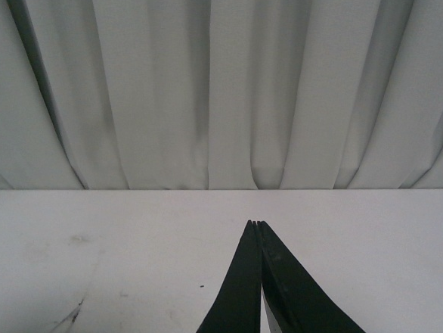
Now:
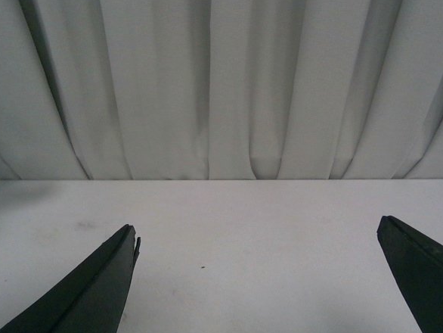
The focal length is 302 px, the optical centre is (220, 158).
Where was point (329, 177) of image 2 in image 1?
[334, 187]
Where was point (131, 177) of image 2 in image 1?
[127, 187]
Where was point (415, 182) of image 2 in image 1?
[423, 192]
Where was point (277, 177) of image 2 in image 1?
[279, 187]
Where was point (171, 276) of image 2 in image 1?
[169, 296]
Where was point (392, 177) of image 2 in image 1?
[399, 187]
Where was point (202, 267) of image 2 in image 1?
[201, 286]
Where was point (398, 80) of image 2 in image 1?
[408, 88]
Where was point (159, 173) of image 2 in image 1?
[157, 183]
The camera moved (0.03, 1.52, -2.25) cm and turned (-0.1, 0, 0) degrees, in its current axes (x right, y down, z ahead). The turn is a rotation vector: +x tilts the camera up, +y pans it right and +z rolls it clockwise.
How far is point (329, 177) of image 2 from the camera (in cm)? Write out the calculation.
In image 1: (334, 187)
Lens distortion: small
Without the rotation = (334, 187) rotated by (0.1, 0, 0) degrees = (334, 186)
Disparity in y = 186 - 177 = 9 px, too small to triangulate
Depth ≈ 58.2 cm
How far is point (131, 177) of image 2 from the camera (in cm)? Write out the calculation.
In image 1: (127, 187)
Lens distortion: small
Without the rotation = (127, 187) rotated by (0.1, 0, 0) degrees = (127, 186)
Disparity in y = 186 - 177 = 9 px, too small to triangulate
Depth ≈ 57.8 cm
